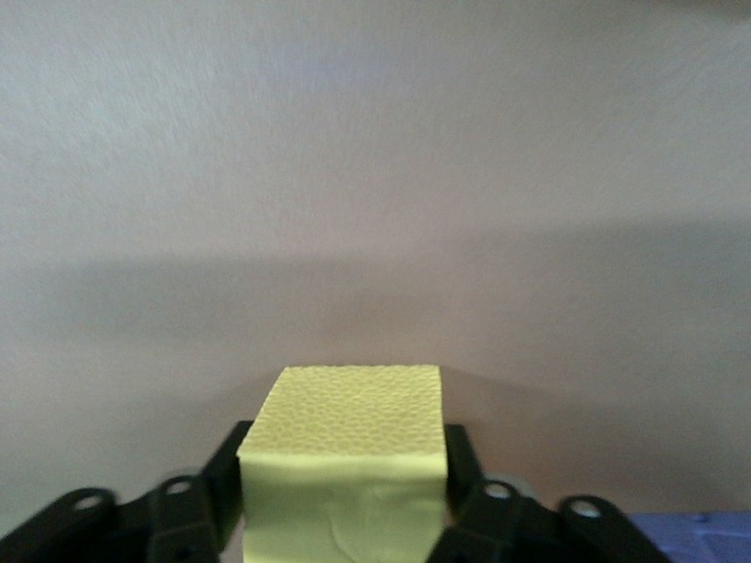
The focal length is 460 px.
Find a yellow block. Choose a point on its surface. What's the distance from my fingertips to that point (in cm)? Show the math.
Where the fingertips would meet: at (350, 458), depth ≈ 16.4 cm
Yellow block: at (343, 450), depth ≈ 12.7 cm
Ahead = object depth − fingertip depth = 12.7 − 16.4 = -3.7 cm
Right of the fingertips ≈ 0.0 cm
Down from the fingertips ≈ -1.6 cm
Straight-line distance = √(ahead² + right² + down²) = √((-3.7)² + 0.0² + (-1.6)²) = 4.0 cm
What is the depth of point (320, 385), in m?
0.159
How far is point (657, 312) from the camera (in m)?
0.159
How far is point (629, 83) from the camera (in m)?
0.144
